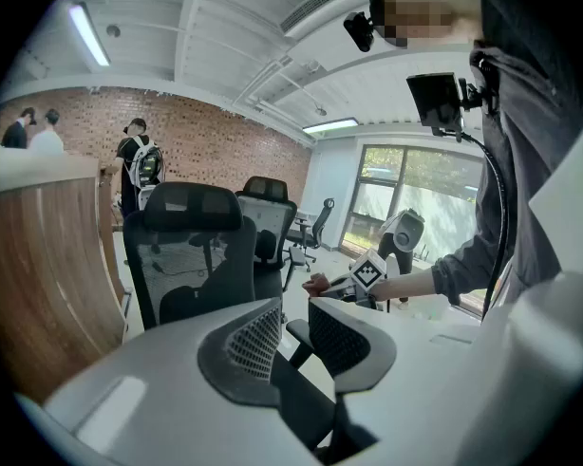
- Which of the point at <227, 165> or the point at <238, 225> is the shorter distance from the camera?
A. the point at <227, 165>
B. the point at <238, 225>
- B
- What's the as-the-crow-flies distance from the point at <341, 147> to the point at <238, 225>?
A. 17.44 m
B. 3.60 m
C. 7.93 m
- B
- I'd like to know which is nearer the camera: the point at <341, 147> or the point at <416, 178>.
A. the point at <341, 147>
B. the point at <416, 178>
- B
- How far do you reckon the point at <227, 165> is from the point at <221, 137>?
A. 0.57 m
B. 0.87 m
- A
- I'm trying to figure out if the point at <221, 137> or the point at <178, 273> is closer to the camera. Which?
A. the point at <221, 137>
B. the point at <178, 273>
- B
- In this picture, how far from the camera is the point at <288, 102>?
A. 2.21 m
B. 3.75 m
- A
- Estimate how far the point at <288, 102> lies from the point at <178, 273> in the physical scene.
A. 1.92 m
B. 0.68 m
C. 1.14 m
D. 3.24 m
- D
